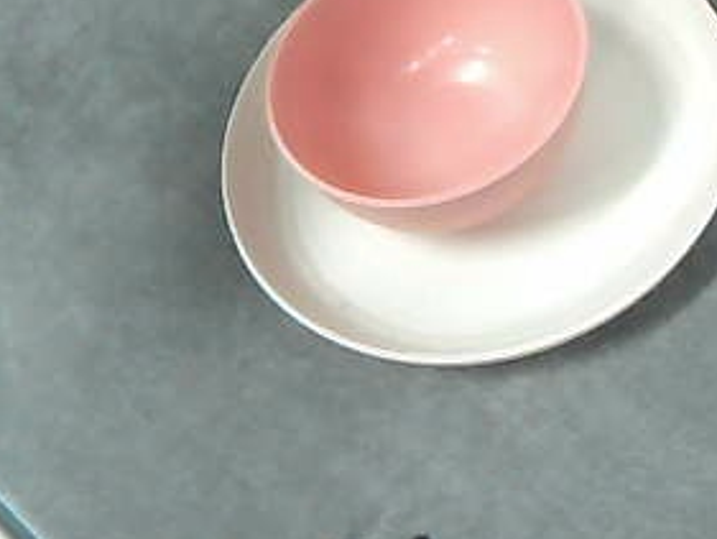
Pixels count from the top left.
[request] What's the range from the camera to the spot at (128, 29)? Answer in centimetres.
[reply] 55 centimetres
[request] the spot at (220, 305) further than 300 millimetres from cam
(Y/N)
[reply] Y
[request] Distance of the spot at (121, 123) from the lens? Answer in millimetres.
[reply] 529 millimetres
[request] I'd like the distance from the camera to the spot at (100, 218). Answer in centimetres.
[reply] 51 centimetres
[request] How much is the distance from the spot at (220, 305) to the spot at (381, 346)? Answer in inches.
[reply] 3 inches
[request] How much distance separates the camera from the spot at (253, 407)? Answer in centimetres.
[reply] 44 centimetres
